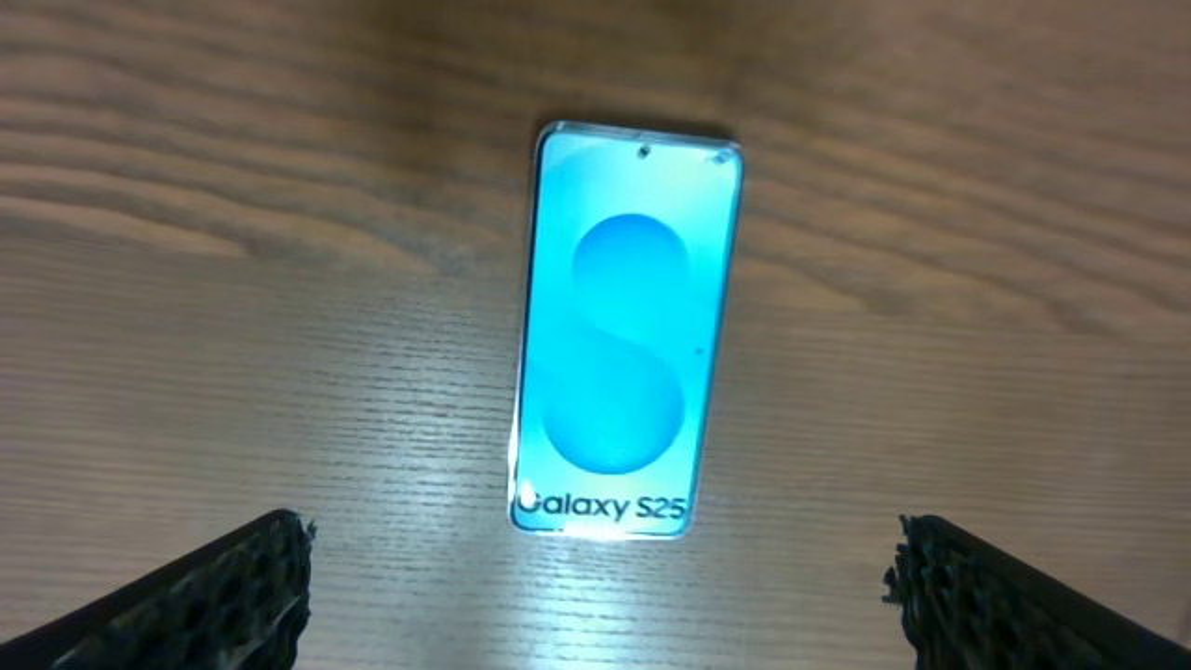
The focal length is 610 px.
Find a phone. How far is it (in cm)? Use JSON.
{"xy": [635, 187], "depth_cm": 19.9}
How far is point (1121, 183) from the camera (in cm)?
23.2
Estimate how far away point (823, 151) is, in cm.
21.4
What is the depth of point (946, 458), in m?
0.252
